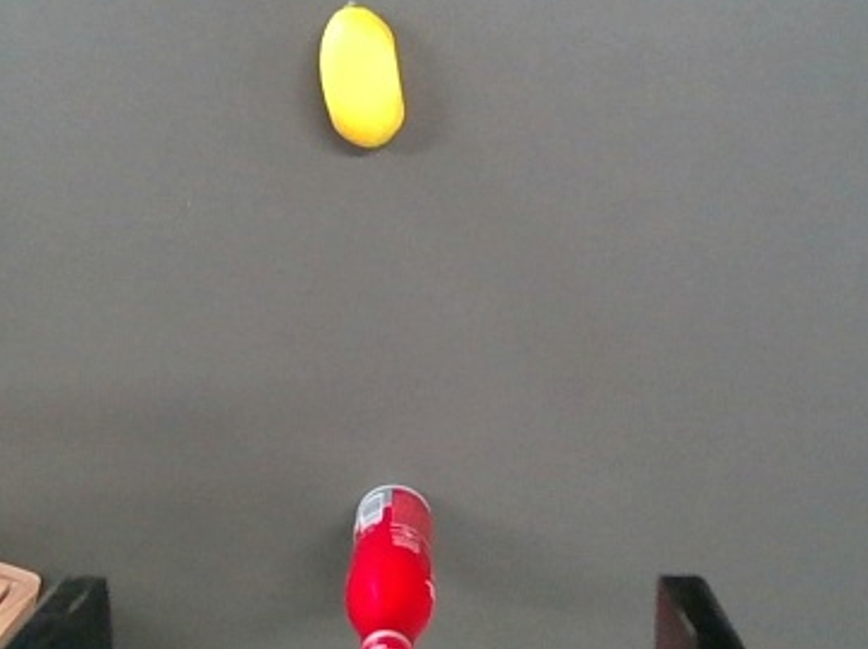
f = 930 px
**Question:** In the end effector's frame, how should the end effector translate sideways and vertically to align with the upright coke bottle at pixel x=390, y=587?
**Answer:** Left: 0.6 in, down: 6.9 in.

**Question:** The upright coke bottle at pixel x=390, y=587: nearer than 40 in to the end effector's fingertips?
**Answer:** Yep.

